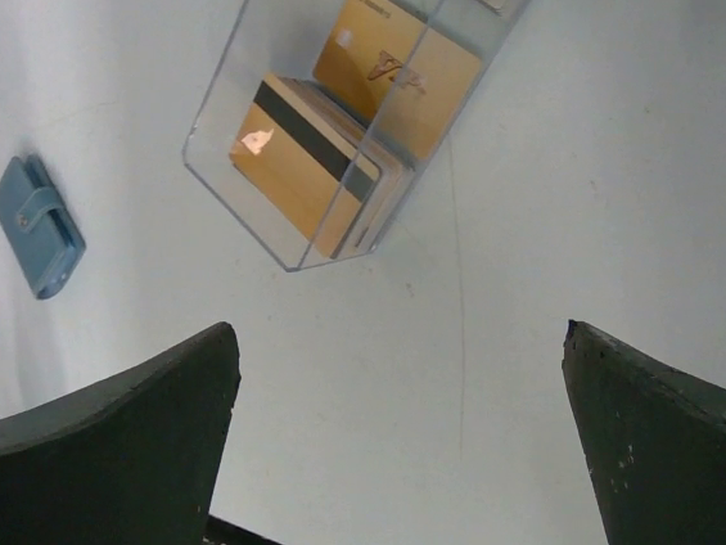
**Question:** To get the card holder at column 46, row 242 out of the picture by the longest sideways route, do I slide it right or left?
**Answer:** Right.

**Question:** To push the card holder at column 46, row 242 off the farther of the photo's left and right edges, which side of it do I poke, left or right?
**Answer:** Left.

